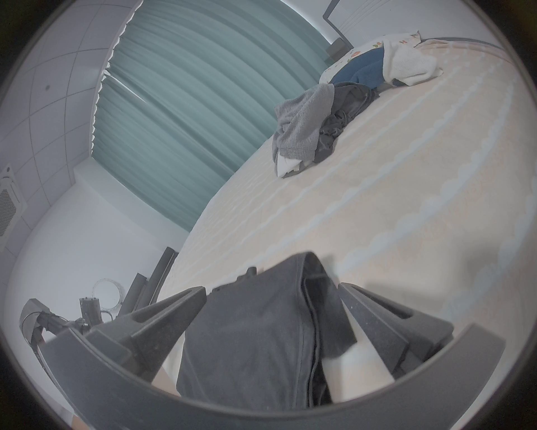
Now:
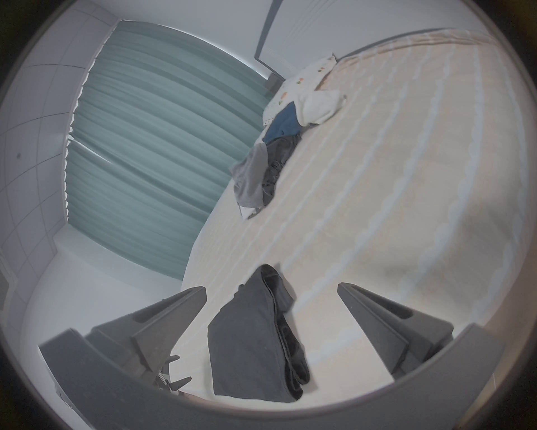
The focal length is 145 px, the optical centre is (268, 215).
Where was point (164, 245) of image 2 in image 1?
[181, 194]
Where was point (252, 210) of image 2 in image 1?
[295, 164]
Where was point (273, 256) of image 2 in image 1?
[324, 240]
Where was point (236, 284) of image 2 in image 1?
[245, 263]
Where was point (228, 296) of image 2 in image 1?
[228, 273]
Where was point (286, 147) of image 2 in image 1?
[359, 99]
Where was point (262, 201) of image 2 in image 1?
[314, 154]
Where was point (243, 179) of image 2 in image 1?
[294, 119]
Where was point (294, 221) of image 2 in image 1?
[376, 190]
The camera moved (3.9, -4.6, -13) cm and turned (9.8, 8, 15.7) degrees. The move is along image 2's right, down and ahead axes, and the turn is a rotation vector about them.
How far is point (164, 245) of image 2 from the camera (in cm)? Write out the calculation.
In image 1: (181, 194)
Lens distortion: too large to triangulate
Depth ≈ 190.9 cm
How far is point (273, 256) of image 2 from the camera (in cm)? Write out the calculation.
In image 1: (324, 240)
Lens distortion: small
Corrected for the turn = (324, 240) rotated by (-9.8, -8, -15.7) degrees = (311, 251)
Shift in x = 311 - 273 = 38 px
Pixels from centre = 311 - 268 = 43 px
Depth = (focal length × move right - pixels from centre × move ahead) / shift = (145 × 3.9 - 43 × (-13)) / 38 = (565.5 - (-559)) / 38 = 1124.5 / 38 = 29.6 cm
